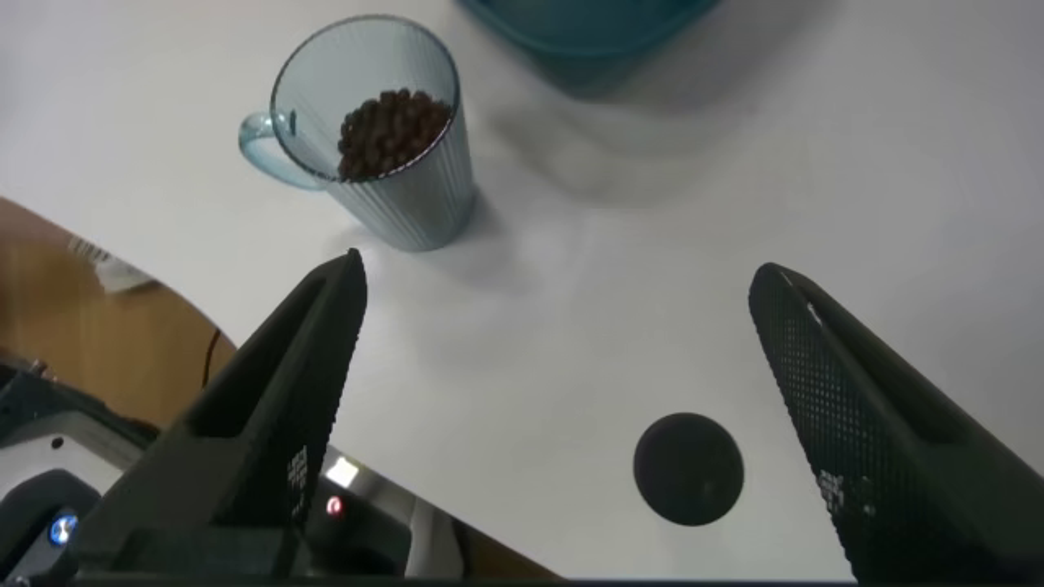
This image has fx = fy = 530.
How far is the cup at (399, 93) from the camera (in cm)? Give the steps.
Actual size ≈ 8.6 cm
Edges: (338, 201), (433, 35)
Size in pixels = √((433 - 338)² + (201 - 35)²) = 191 px
Distance = focal length · actual size / size in pixels = 530 · 8.6 / 191 = 23.9 cm
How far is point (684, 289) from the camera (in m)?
0.313
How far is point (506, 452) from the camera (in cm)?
29.5
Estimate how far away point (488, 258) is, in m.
0.324
